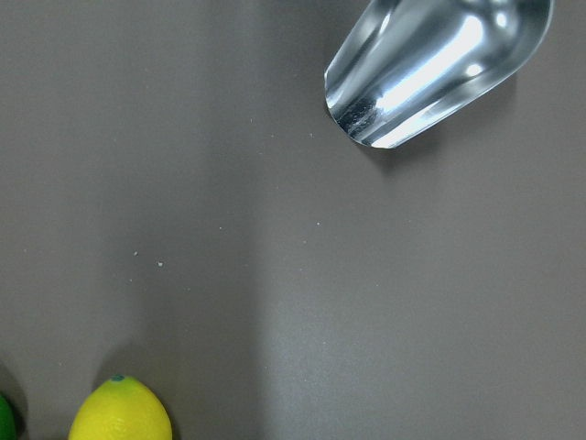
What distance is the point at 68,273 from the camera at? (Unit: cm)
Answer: 31.7 centimeters.
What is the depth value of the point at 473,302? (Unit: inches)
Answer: 12.1 inches.
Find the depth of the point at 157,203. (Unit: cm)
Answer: 31.1 centimeters.
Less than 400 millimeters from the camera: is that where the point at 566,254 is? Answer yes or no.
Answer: Yes.
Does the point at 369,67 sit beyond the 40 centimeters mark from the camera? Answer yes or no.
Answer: No.
